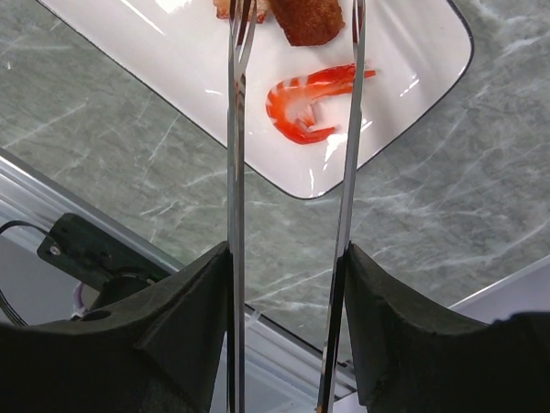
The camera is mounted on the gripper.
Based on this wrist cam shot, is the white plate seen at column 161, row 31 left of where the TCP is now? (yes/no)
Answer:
Yes.
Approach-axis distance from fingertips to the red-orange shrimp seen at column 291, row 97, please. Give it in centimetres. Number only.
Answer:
12.1
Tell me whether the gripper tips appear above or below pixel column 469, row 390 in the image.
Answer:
Above.
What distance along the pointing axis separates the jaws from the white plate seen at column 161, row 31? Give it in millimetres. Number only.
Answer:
142
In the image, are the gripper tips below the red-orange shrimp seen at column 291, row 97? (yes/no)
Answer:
Yes.
